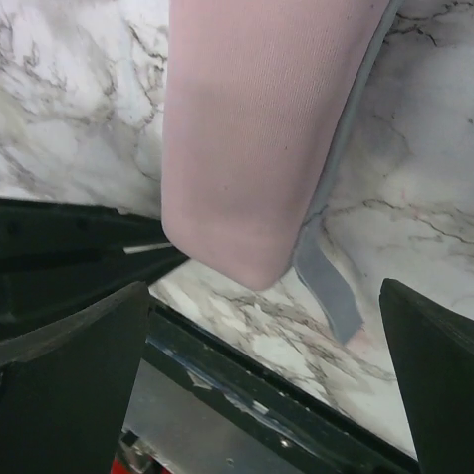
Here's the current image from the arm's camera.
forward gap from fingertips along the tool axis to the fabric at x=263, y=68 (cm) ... 4.1
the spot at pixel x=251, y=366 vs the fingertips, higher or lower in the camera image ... lower
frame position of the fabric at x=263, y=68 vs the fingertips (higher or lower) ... higher
